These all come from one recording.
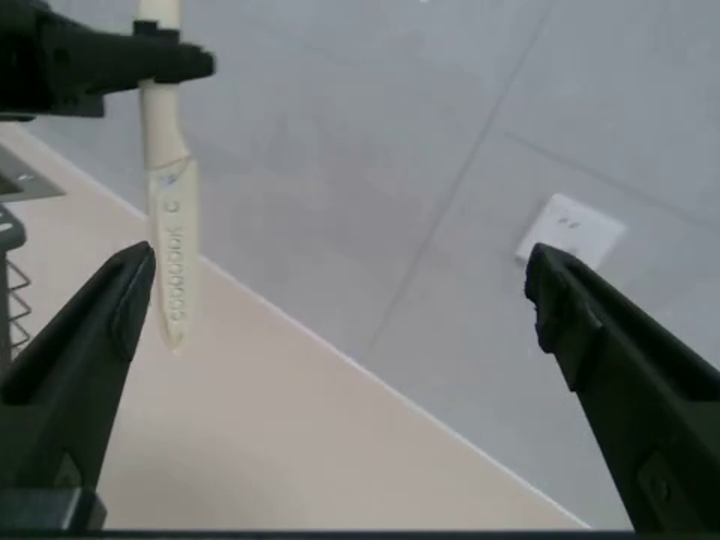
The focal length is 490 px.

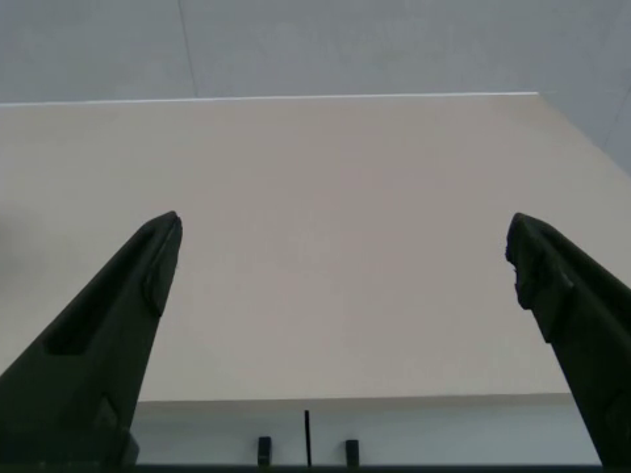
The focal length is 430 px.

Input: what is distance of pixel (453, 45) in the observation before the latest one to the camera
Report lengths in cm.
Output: 59.6
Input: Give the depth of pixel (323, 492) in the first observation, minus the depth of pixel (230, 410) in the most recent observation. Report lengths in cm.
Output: 16.9
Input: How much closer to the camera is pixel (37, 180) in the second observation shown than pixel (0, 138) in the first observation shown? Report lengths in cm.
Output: 27.4
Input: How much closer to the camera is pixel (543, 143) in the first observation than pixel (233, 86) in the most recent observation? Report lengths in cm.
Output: 17.3
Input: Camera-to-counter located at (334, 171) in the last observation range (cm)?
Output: 53.9
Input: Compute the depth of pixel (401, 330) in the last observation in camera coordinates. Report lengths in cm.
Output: 35.3
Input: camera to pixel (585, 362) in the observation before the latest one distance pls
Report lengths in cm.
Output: 10.0
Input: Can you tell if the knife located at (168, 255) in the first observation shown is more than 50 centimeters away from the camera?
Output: no
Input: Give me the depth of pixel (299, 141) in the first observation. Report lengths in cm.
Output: 71.2
